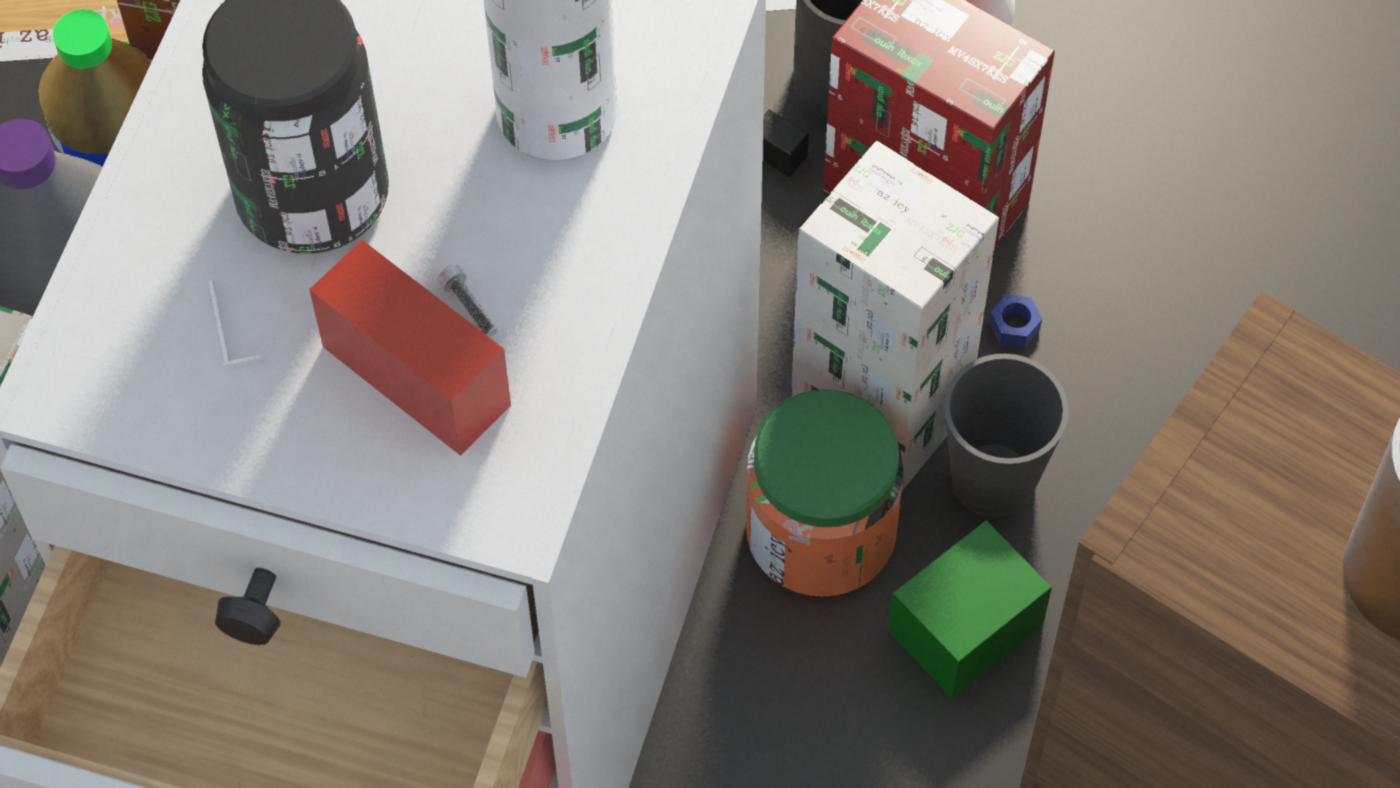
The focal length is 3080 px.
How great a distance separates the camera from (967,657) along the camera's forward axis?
5.343 feet

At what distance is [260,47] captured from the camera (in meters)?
1.230

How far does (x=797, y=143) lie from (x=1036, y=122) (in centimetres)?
15.4

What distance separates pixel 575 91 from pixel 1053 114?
612 millimetres

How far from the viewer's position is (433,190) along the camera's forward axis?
4.384ft

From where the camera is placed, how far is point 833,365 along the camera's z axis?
5.435 feet

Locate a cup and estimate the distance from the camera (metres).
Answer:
(1002,426), 1.720 metres

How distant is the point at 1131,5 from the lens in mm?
1882

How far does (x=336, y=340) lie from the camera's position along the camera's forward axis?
128.0cm

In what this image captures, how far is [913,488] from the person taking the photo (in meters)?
1.727

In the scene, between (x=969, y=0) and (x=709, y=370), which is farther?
(x=969, y=0)

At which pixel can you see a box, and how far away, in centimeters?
(940, 98), 166.2 centimeters

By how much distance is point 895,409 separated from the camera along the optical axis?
1.648 metres

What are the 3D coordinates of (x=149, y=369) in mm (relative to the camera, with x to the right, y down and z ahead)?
(-232, -10, 1295)

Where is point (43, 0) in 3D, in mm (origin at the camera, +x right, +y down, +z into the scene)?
(-560, -336, 2627)

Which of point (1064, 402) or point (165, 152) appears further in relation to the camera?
point (1064, 402)

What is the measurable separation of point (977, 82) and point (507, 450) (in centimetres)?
49.2

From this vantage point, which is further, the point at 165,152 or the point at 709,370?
the point at 709,370

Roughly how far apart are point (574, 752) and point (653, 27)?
337mm
